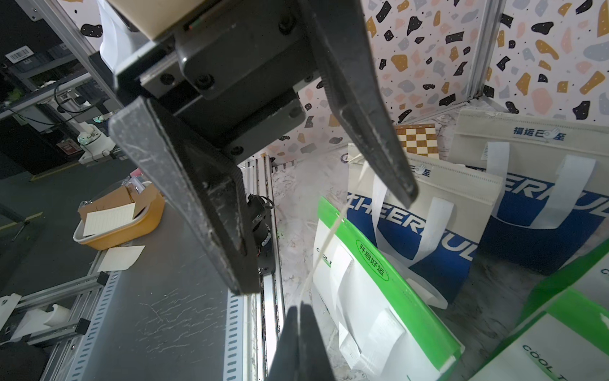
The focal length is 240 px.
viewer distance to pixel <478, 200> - 0.294 m
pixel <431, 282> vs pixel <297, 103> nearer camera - Pixel <297, 103>
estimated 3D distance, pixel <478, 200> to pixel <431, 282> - 0.165 m
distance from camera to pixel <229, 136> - 0.132 m
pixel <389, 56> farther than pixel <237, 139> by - 0.568 m
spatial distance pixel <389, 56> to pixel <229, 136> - 0.721 m
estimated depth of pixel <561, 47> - 0.536 m
